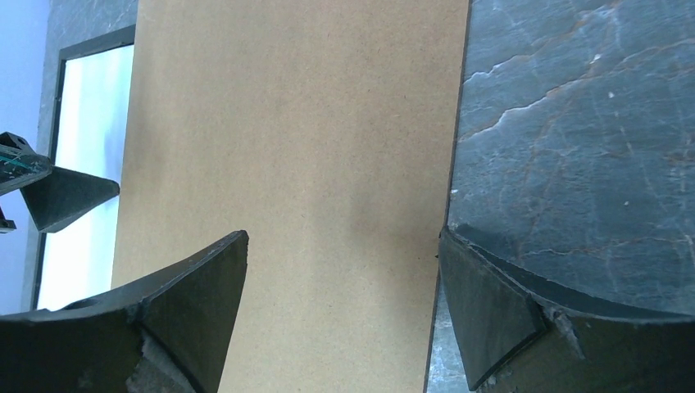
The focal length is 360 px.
Work out how far the spot at pixel (596, 146) is from the spot at pixel (238, 358). Measure in cm. A rough figure will do. Number only. 23
How far is the spot at pixel (361, 357) from where the picture was taken, in cm? A rough figure will do. Number only. 18
Estimate the true distance between the spot at pixel (86, 38) and the spot at pixel (164, 51). Measure in cm. A rough figure will do. Number only. 28
what's the real distance the spot at pixel (361, 357) to the spot at pixel (326, 165)
Measure in cm. A rough figure will do. Number only. 10
how far away is the spot at pixel (56, 180) from the camera in this shot
Measure in cm. A rough figure will do. Number only. 32
